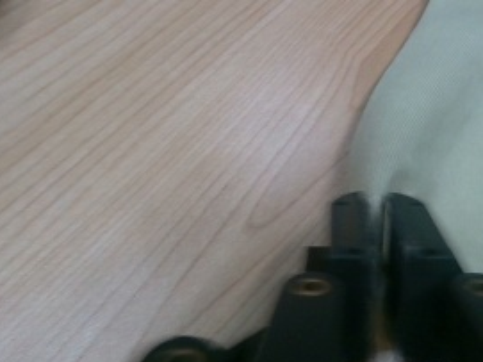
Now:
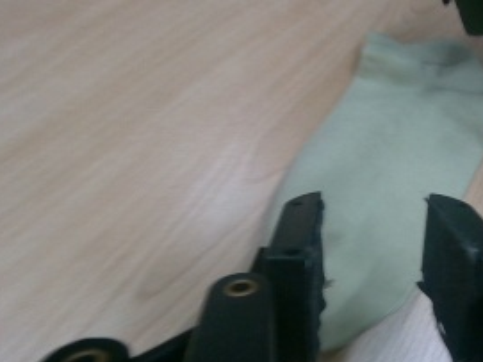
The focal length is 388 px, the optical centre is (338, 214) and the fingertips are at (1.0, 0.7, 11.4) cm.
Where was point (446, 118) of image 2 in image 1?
out of view
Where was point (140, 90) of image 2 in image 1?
[229, 5]
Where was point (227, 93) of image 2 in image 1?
[322, 8]
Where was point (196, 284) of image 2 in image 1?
[305, 218]
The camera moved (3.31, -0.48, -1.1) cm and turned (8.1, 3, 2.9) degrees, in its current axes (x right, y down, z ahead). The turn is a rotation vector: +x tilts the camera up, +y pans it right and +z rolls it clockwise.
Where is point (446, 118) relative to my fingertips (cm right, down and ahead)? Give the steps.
In image 1: out of view, so can't triangulate
Depth by eye ≈ 19.4 cm
Right of the camera = (x - centre x) · depth / focal length = (446 - 338) · 19.4 / 388 = 5.4 cm
Down from the camera = (y - centre y) · depth / focal length = (118 - 214) · 19.4 / 388 = -4.8 cm
Offset = (right, down, depth) - fingertips = (5.4, -4.8, 19.4) - (1.0, 0.7, 11.4) = (4.4, -5.5, 8.0) cm
Would the fingertips close on that exact spot? no
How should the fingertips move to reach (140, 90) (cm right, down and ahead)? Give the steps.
In image 1: (229, 5)
Lens distortion: small
With the camera's turn undone = (229, 5) rotated by (-8.1, -3, -2.9) degrees = (206, 74)
Parallax in x = 206 - 140 = 66 px
Pixels from centre = 206 - 338 = -132 px
Depth = (focal length · move right - pixels from centre · move ahead) / parallax = (388 · 3.31 - (-132) · (-1.1)) / 66 = (1284.28 - 145.2) / 66 = 1139.08 / 66 = 17.3 cm
Right of the camera = (x - centre x) · depth / focal length = (140 - 338) · 17.3 / 388 = -8.8 cm
Down from the camera = (y - centre y) · depth / focal length = (90 - 214) · 17.3 / 388 = -5.5 cm
Offset = (right, down, depth) - fingertips = (-8.8, -5.5, 17.3) - (1.0, 0.7, 11.4) = (-9.8, -6.2, 5.9) cm
Would the fingertips close on that exact spot? no
